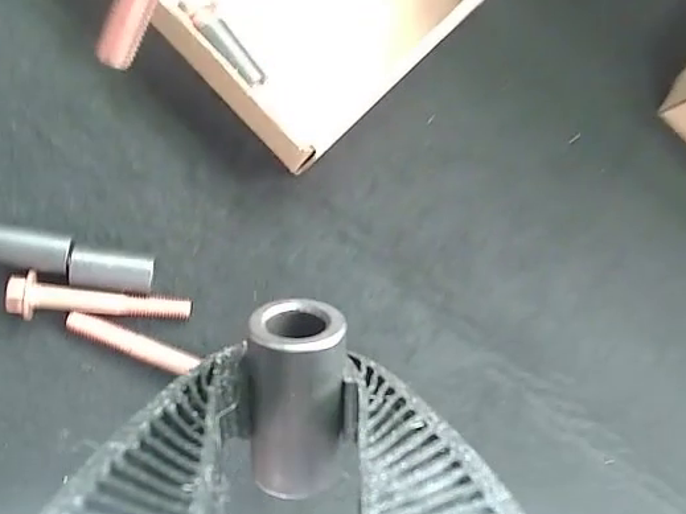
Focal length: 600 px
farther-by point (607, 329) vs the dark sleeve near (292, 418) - 23 centimetres
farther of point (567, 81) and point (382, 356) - Point (567, 81)
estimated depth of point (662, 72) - 39 centimetres
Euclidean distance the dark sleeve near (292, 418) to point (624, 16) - 38 centimetres
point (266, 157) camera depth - 30 centimetres
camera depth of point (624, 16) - 39 centimetres
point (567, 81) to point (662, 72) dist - 7 centimetres
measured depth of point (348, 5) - 32 centimetres
